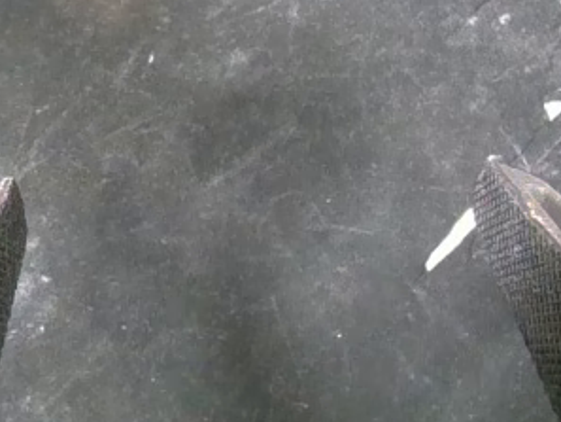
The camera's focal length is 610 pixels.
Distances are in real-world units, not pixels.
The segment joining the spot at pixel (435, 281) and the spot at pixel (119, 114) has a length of 132 millimetres.
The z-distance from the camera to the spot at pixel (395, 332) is 227 millimetres.
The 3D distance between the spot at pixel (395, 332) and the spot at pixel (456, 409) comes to 34 millimetres.
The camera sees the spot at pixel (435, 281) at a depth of 232 millimetres.
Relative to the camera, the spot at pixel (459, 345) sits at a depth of 230 millimetres.
